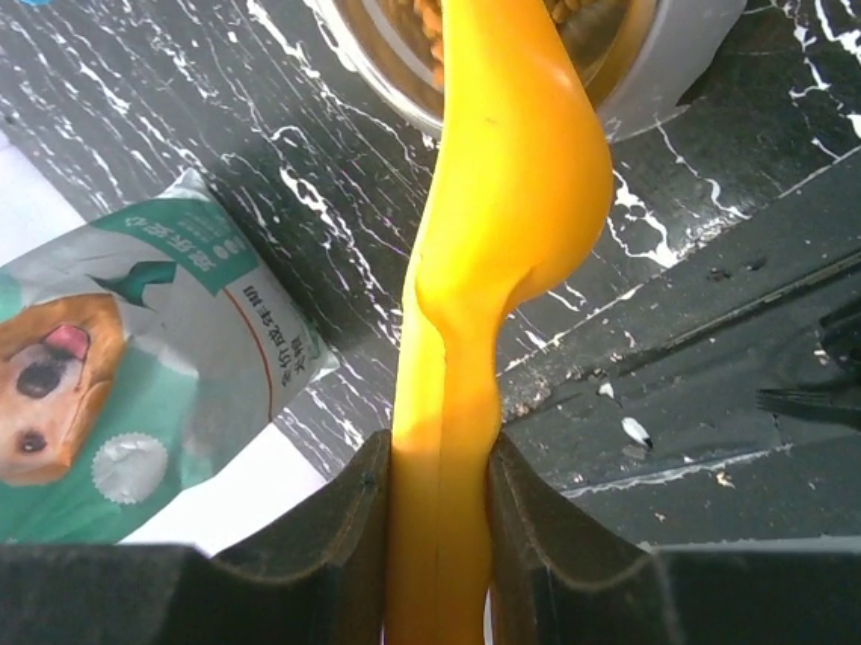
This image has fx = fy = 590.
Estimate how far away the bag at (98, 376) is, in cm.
35.9
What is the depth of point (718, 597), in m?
0.032
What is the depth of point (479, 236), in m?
0.126
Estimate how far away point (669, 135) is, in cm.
21.3
